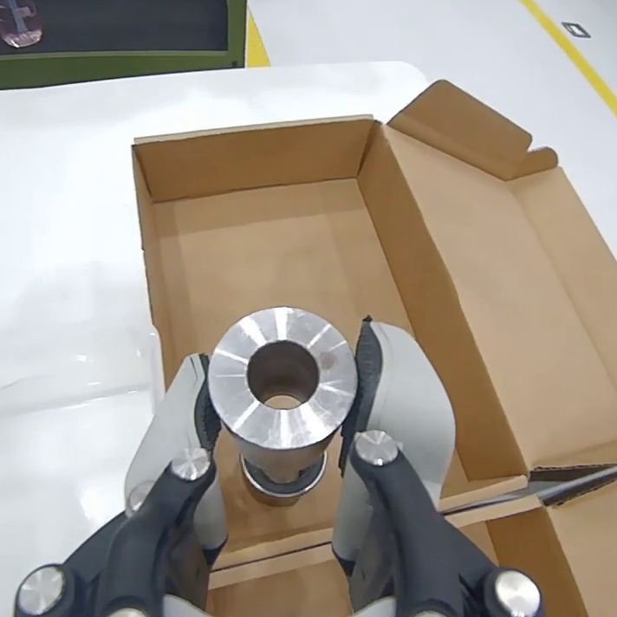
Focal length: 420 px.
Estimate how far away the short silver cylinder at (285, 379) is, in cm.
11.3
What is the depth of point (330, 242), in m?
0.384
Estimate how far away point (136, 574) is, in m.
0.066
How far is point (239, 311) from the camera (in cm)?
35.1
